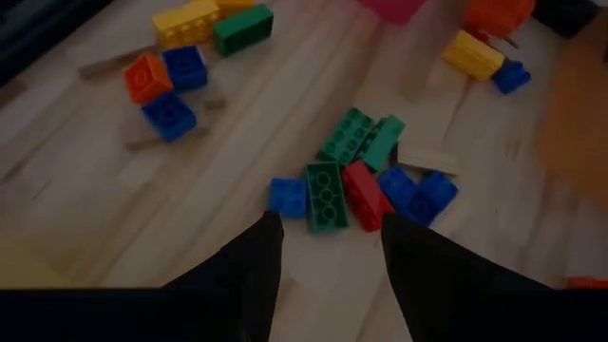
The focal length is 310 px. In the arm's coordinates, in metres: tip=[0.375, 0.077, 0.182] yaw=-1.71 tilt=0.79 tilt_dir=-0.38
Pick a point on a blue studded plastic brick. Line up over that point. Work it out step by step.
Blue studded plastic brick: pixel (169, 115)
Where the gripper would land: (272, 275)
Error right in the picture ≈ -0.098 m
Error up in the picture ≈ 0.125 m
Picture right, in the arm's axes = (cos(yaw), sin(yaw)) = (cos(-1.71), sin(-1.71)) = (-0.139, -0.990)
Picture up, in the arm's axes = (-sin(yaw), cos(yaw)) = (0.990, -0.139)
Move = error right * picture right + error up * picture up = -0.098 * (-0.139, -0.990) + 0.125 * (0.990, -0.139) = (0.137, 0.080) m
Goal = tip + move = (0.375, 0.077) + (0.137, 0.080) = (0.512, 0.157) m
Distance to move = sqrt(0.137^2 + 0.080^2) = 0.159 m
Already lined up (within 0.02 m)? 0.159 >= 0.02, so no
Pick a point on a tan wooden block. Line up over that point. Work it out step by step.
Tan wooden block: pixel (427, 160)
Where the gripper would land: (272, 275)
Error right in the picture ≈ 0.156 m
Error up in the picture ≈ 0.117 m
Picture right, in the arm's axes = (cos(yaw), sin(yaw)) = (cos(-1.71), sin(-1.71)) = (-0.139, -0.990)
Picture up, in the arm's axes = (-sin(yaw), cos(yaw)) = (0.990, -0.139)
Move = error right * picture right + error up * picture up = 0.156 * (-0.139, -0.990) + 0.117 * (0.990, -0.139) = (0.094, -0.171) m
Goal = tip + move = (0.375, 0.077) + (0.094, -0.171) = (0.469, -0.094) m
Distance to move = sqrt(0.094^2 + (-0.171)^2) = 0.195 m
Already lined up (within 0.02 m)? 0.195 >= 0.02, so no
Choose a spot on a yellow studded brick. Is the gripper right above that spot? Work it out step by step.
Yellow studded brick: pixel (469, 55)
Where the gripper would land: (272, 275)
Error right in the picture ≈ 0.229 m
Error up in the picture ≈ 0.260 m
Picture right, in the arm's axes = (cos(yaw), sin(yaw)) = (cos(-1.71), sin(-1.71)) = (-0.139, -0.990)
Picture up, in the arm's axes = (-sin(yaw), cos(yaw)) = (0.990, -0.139)
Move = error right * picture right + error up * picture up = 0.229 * (-0.139, -0.990) + 0.260 * (0.990, -0.139) = (0.226, -0.263) m
Goal = tip + move = (0.375, 0.077) + (0.226, -0.263) = (0.601, -0.186) m
Distance to move = sqrt(0.226^2 + (-0.263)^2) = 0.347 m
Lined up (within 0.02 m)? 0.347 >= 0.02, so no
